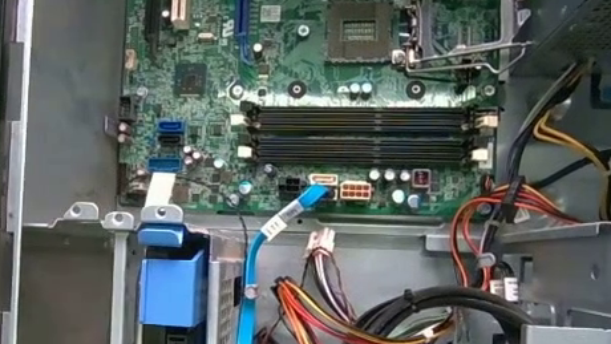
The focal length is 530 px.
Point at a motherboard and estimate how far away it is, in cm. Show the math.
Location: (303, 52)
Edges: (125, 69), (498, 69)
Span in pixels = 498 - 125 = 373 px
True span ≈ 23.8 cm
Distance = focal length * true span / span in pixels = 530 * 23.8 / 373 = 33.8 cm
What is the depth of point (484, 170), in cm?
32.6
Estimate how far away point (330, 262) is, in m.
0.346
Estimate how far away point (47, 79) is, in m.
0.275
